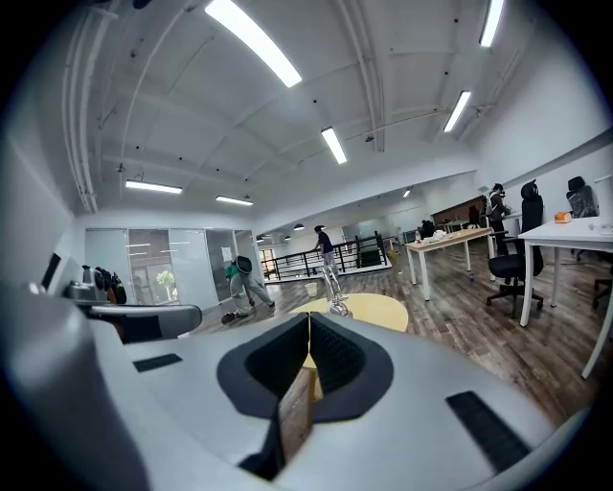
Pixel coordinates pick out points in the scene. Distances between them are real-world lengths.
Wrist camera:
distance the spot at (x=192, y=215) and the spot at (x=438, y=236)
Estimated: 6.09 meters.
Camera distance of the spot at (x=228, y=245)?
Its depth is about 4.86 meters.
Where along the depth axis is the spot at (x=386, y=285), counting from the camera?
2.63 meters, roughly.
Taking 1.6 meters as the threshold, is the spot at (x=192, y=215) beyond it from the camera?
yes
